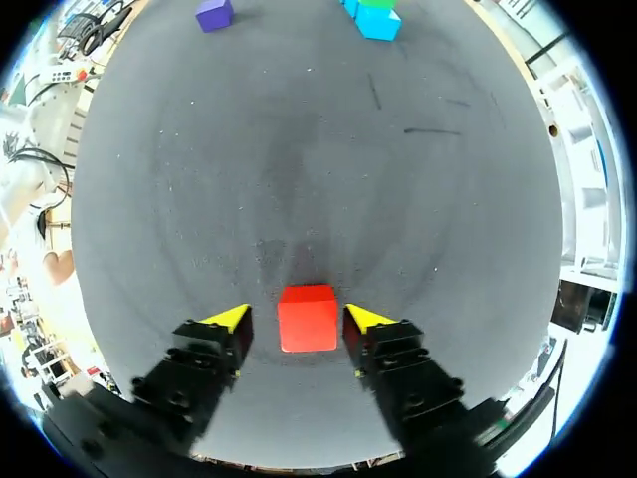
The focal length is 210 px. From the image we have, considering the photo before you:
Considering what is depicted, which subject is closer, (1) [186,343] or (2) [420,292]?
(1) [186,343]

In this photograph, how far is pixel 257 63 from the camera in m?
0.124

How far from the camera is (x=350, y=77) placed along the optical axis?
4.86 inches

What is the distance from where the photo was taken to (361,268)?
0.421 feet

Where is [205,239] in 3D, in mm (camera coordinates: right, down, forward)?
(-66, 5, 129)

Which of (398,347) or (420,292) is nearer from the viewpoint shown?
(398,347)

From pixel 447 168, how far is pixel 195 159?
18.2 cm

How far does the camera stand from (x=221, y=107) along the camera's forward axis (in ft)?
0.413

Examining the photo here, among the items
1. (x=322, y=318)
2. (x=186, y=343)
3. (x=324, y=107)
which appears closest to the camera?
(x=186, y=343)

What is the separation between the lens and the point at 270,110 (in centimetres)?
12.5

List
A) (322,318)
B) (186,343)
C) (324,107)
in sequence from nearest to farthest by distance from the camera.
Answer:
(186,343), (322,318), (324,107)

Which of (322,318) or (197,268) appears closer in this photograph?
(322,318)

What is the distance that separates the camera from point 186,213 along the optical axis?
129 mm

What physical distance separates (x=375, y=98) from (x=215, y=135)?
0.117 m

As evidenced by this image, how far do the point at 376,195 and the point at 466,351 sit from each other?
17.1 cm

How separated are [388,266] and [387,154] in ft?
0.241

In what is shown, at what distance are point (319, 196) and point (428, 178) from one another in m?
0.078

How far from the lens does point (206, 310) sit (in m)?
0.131

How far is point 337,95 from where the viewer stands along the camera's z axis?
12.4cm

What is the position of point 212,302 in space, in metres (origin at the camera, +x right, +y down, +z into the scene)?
(-0.064, 0.049, 0.131)

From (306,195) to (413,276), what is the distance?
0.295 ft

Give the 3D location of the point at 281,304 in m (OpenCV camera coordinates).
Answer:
(-0.012, 0.035, 0.098)

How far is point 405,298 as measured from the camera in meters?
0.128
